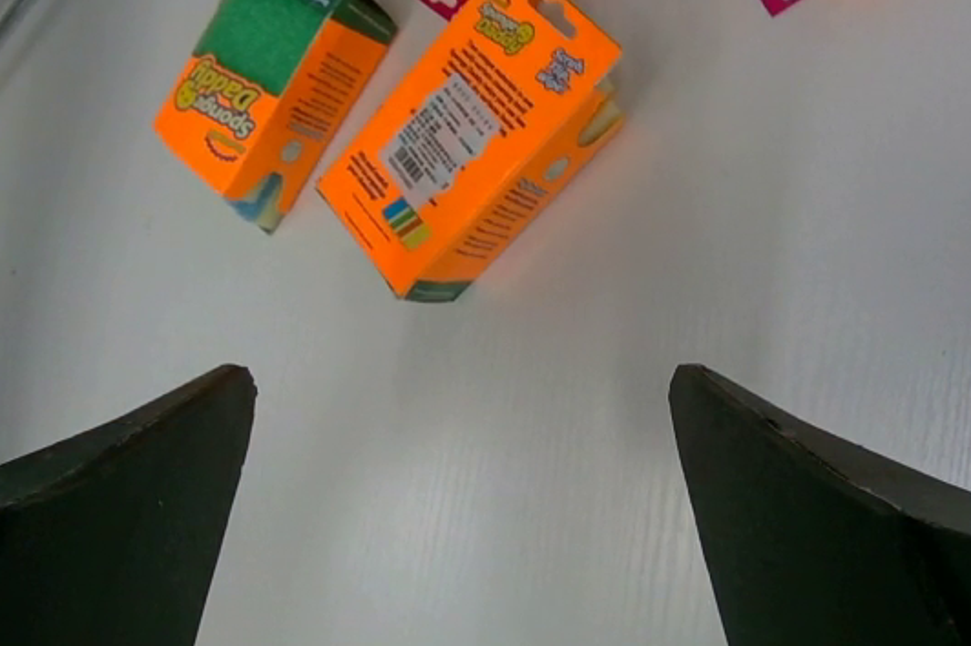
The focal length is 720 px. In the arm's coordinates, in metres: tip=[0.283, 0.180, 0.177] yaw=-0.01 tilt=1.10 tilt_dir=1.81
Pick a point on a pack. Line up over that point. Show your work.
Pack: pixel (506, 108)
Going straight down, the gripper lands at: (637, 392)
Error right in the image: about -0.036 m
Error up in the image: about 0.111 m
Image right, in the arm's axes = (cos(yaw), sin(yaw)) = (cos(-0.01), sin(-0.01)) = (1.000, -0.010)
Image up, in the arm's axes = (-sin(yaw), cos(yaw)) = (0.010, 1.000)
Move = error right * image right + error up * image up = -0.036 * (1.000, -0.010) + 0.111 * (0.010, 1.000) = (-0.035, 0.111) m
Goal = tip + move = (0.283, 0.180) + (-0.035, 0.111) = (0.248, 0.291) m
Distance to move = sqrt((-0.035)^2 + 0.111^2) = 0.116 m
Lined up to begin with (within 0.02 m)? 0.116 >= 0.02, so no
